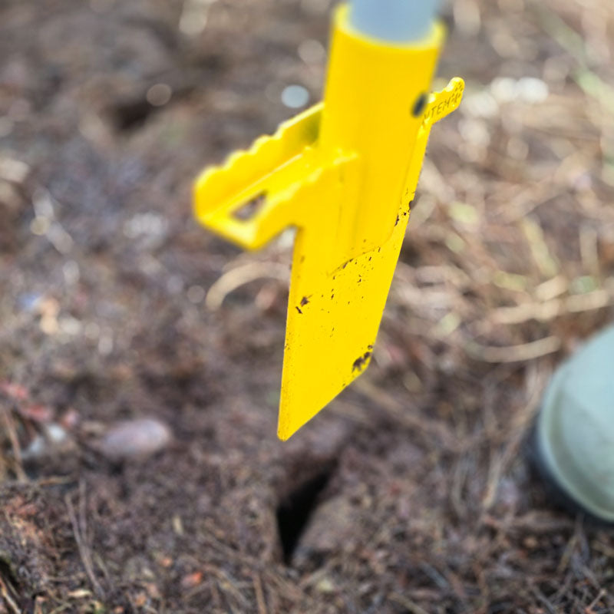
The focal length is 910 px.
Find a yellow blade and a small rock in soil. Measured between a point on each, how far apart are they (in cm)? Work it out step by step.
Yellow blade: pixel (331, 322), depth ≈ 44.1 cm
Small rock in soil: pixel (134, 439), depth ≈ 57.7 cm
Gap across the image ≈ 14.3 cm
Depth gap = 57.7 - 44.1 = 13.6 cm
Distance = √(gap across the image² + depth gap²) = √(14.3² + 13.6²) = 19.7 cm
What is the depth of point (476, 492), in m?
0.59
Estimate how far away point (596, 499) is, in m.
0.54
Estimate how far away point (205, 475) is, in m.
0.57
